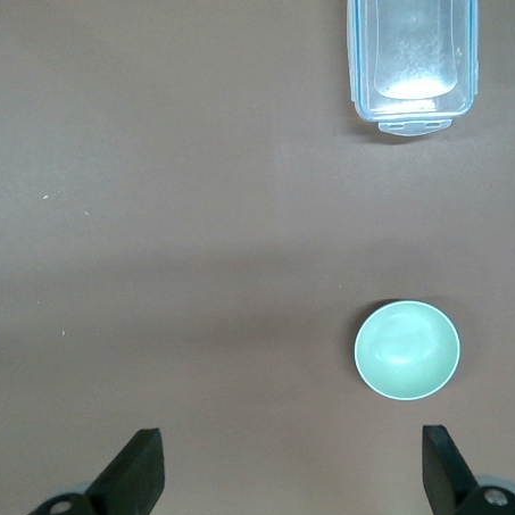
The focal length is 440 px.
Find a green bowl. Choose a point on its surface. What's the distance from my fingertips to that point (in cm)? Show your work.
Where the fingertips would meet: at (293, 434), depth ≈ 16.4 cm
Green bowl: at (406, 343), depth ≈ 60.8 cm
Forward = object depth − fingertip depth = 60.8 − 16.4 = 44.4 cm
Right of the fingertips ≈ 12.7 cm
Down from the fingertips ≈ 3.6 cm
Straight-line distance = √(forward² + right² + down²) = √(44.4² + 12.7² + 3.6²) = 46.3 cm
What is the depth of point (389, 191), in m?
0.58
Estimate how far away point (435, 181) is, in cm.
57.4
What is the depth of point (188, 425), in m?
0.65
